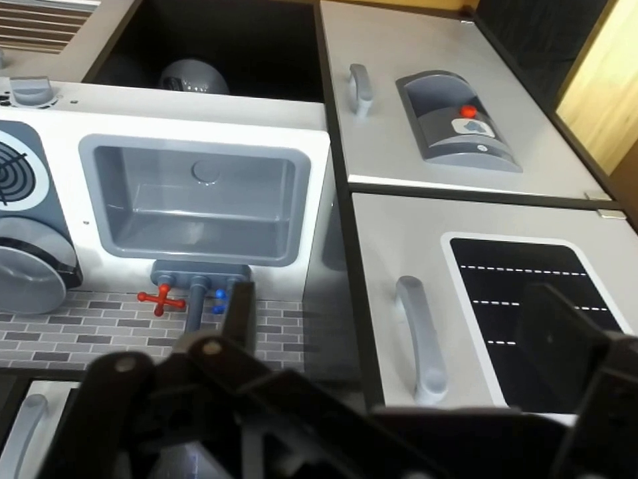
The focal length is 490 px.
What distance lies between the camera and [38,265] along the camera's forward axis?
0.573 meters

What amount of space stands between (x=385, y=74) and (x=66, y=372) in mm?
530

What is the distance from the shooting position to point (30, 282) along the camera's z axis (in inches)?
24.05

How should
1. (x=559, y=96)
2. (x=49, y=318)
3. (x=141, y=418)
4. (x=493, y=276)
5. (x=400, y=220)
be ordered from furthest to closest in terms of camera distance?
1. (x=559, y=96)
2. (x=49, y=318)
3. (x=400, y=220)
4. (x=493, y=276)
5. (x=141, y=418)

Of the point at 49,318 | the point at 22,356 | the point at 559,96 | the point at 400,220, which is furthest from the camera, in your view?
the point at 559,96

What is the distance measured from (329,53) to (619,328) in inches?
19.96

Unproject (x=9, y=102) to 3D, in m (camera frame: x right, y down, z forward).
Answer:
(-0.324, -0.143, 0.499)

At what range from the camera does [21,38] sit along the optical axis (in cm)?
65.4

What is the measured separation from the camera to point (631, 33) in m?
0.653

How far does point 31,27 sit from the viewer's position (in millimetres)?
682

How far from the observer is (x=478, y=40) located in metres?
0.822

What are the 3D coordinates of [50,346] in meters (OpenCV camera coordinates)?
(-0.348, 0.139, 0.617)

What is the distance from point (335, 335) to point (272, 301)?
298mm

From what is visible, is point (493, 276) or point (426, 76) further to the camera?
point (426, 76)

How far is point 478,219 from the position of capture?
1.530 feet

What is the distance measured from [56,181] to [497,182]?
0.487 m

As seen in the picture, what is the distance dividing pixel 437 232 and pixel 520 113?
291 millimetres

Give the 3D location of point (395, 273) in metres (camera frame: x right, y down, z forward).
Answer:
(0.063, 0.028, 0.405)

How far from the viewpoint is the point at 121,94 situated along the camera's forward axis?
0.545 metres

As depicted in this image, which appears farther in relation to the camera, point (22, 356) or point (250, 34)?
point (250, 34)

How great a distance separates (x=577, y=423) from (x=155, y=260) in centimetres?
61.9

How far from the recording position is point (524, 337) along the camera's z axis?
161 millimetres

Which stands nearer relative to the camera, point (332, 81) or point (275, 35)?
point (332, 81)
